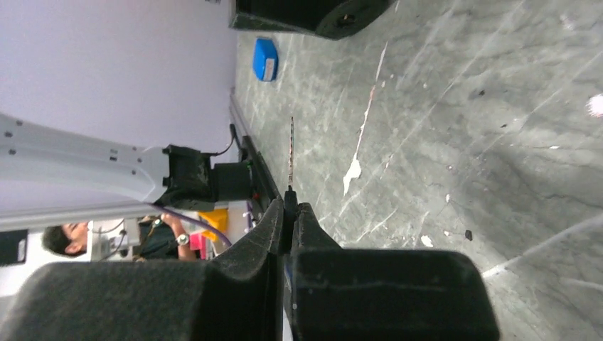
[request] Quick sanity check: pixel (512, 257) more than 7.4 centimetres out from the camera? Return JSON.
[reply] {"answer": true}
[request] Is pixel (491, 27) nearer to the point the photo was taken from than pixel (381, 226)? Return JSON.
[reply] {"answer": true}
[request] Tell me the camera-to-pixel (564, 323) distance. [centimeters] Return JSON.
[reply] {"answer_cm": 10.6}
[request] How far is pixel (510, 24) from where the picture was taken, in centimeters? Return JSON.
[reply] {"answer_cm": 11.7}
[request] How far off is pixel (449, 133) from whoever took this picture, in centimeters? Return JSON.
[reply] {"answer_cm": 14.7}
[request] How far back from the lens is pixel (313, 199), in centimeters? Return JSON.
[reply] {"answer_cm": 30.4}
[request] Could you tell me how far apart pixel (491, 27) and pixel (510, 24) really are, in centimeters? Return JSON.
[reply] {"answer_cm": 0.8}
